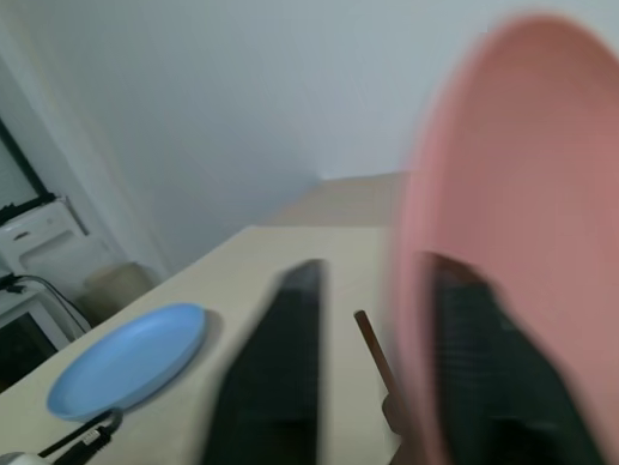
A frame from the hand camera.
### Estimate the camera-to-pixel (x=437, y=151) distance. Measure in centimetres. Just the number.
9.3

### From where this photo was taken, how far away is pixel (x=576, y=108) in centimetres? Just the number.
16.3

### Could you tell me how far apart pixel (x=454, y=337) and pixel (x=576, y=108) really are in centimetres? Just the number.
13.2

